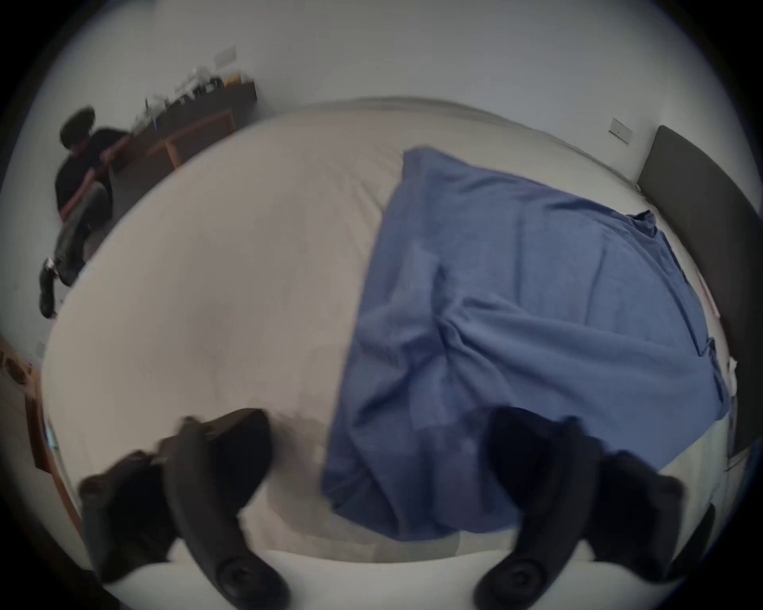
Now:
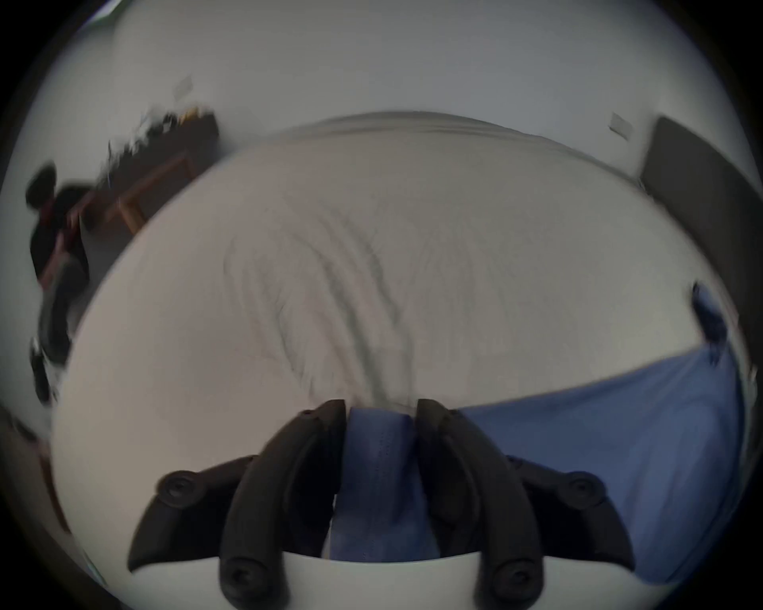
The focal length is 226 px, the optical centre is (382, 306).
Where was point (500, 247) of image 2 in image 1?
[480, 164]
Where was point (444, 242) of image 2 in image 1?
[446, 156]
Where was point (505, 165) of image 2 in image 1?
[499, 138]
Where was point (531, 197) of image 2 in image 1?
[512, 154]
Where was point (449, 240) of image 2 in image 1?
[449, 156]
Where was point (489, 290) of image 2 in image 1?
[469, 173]
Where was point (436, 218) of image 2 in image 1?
[442, 149]
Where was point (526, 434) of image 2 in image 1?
[490, 217]
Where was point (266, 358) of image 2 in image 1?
[343, 178]
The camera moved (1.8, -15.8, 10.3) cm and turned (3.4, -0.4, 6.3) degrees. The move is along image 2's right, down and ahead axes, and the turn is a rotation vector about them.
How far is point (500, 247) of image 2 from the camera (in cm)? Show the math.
In image 1: (480, 164)
Lens distortion: too large to triangulate
Depth ≈ 18.3 cm
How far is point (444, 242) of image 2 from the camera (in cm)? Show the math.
In image 1: (446, 156)
Lens distortion: too large to triangulate
Depth ≈ 18.8 cm
